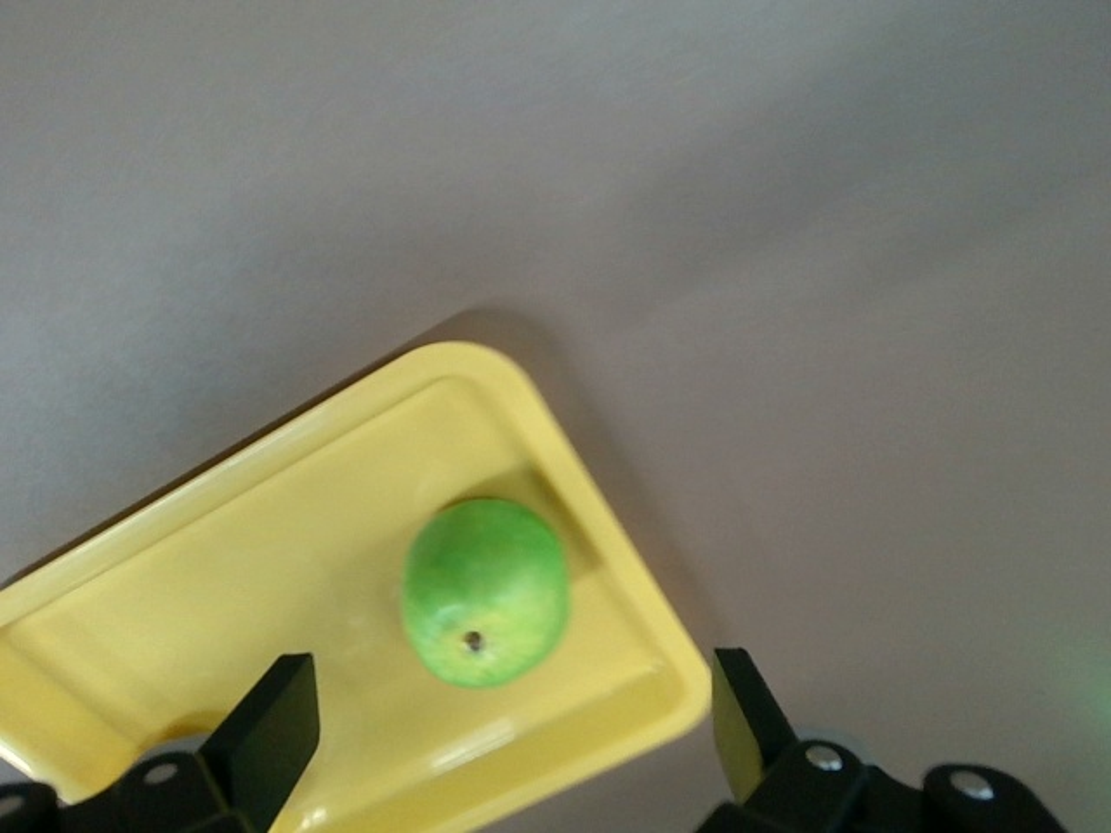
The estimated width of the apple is 7cm.
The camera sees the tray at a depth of 30cm.
